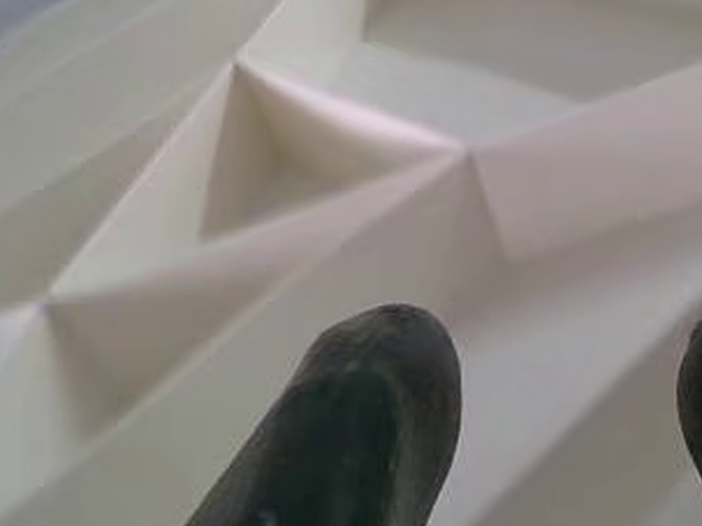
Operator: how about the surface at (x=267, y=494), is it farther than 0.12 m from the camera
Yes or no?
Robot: no
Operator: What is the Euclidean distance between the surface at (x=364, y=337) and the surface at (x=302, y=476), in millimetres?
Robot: 22 mm
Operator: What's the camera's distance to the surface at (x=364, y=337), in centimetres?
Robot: 8.6 cm
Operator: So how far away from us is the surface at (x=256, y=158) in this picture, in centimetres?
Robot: 28.5 cm
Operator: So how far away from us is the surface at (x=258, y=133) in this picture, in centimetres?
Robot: 28.7 cm
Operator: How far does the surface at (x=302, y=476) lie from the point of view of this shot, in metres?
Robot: 0.066 m
